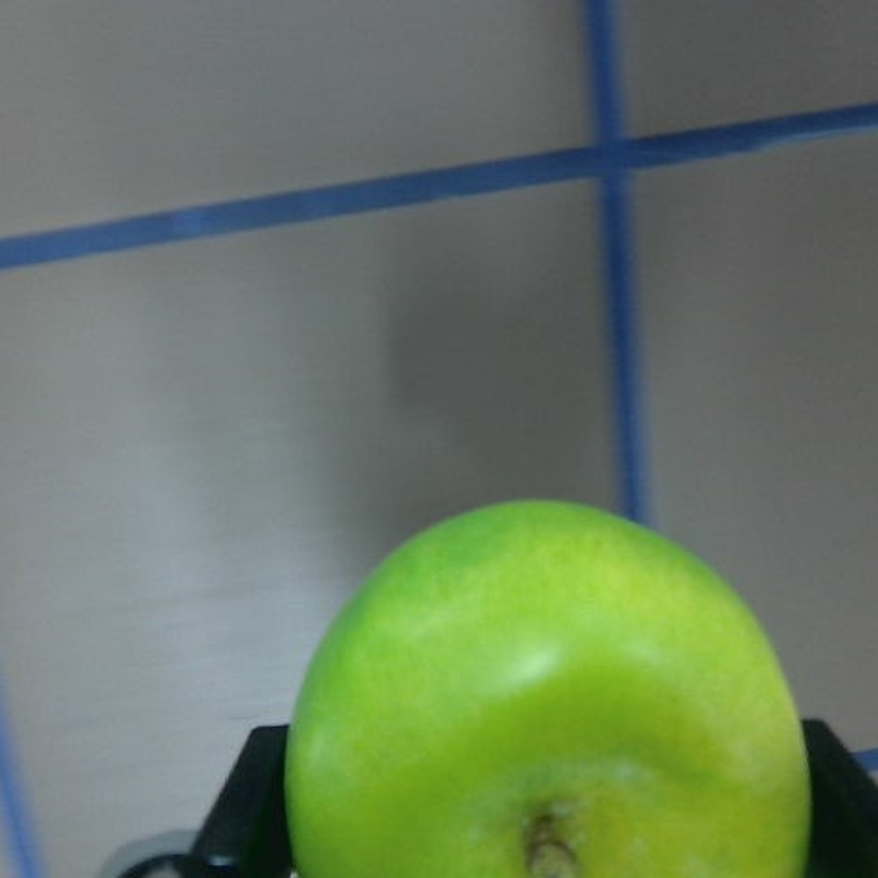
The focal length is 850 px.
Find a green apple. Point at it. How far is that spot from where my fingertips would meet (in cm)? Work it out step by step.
Where the fingertips would meet: at (533, 746), depth ≈ 16.0 cm
Green apple: at (542, 695), depth ≈ 11.5 cm
Ahead = object depth − fingertip depth = 11.5 − 16.0 = -4.5 cm
Right of the fingertips ≈ -0.2 cm
Down from the fingertips ≈ -2.3 cm
Distance = √(ahead² + right² + down²) = √((-4.5)² + (-0.2)² + (-2.3)²) = 5.1 cm
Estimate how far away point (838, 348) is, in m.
0.299
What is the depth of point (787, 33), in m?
0.277
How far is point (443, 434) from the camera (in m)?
0.297
